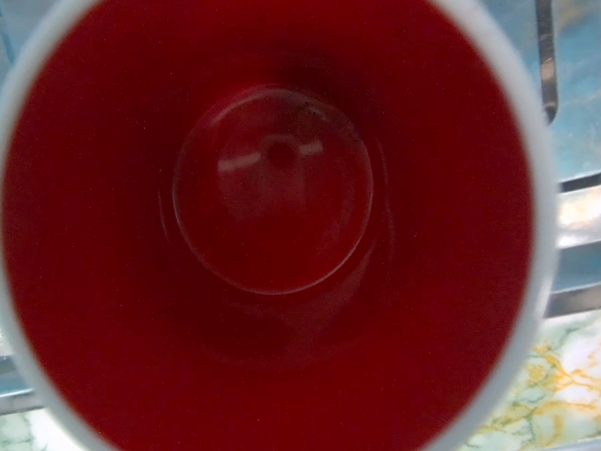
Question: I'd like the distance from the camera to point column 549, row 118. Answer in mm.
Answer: 128 mm

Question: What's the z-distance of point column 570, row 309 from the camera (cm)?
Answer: 13.5 cm

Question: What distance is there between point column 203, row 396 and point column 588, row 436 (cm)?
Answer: 18.4 cm

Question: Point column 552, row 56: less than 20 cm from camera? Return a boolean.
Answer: True

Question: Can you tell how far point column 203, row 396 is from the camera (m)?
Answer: 0.063 m

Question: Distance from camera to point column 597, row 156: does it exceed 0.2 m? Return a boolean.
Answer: False

